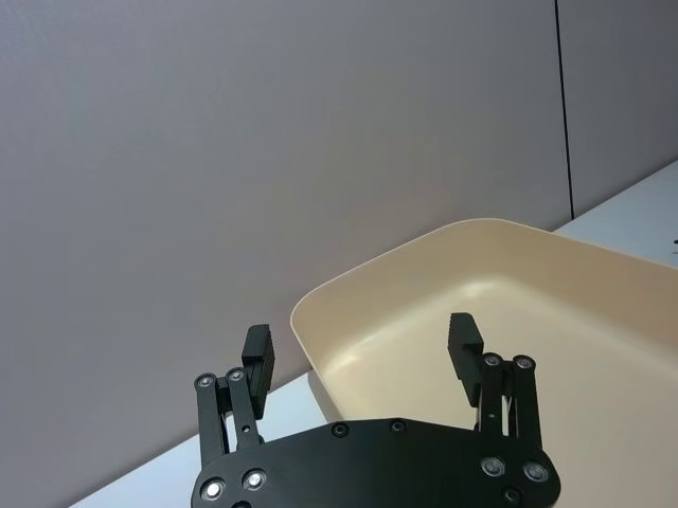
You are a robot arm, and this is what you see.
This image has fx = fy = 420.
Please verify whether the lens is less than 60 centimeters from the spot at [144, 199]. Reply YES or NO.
YES
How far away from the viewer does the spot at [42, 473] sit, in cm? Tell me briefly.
From where the picture was taken, the spot at [42, 473] is about 33.6 centimeters away.
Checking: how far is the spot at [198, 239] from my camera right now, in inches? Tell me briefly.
In this image, the depth of the spot at [198, 239] is roughly 13.6 inches.
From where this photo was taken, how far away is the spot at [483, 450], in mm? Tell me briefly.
In camera coordinates, the spot at [483, 450] has a depth of 113 millimeters.
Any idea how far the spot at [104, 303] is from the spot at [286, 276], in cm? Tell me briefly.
The spot at [104, 303] and the spot at [286, 276] are 15.1 centimeters apart.
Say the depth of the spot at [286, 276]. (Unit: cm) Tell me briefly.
The estimated depth of the spot at [286, 276] from the camera is 39.1 centimeters.
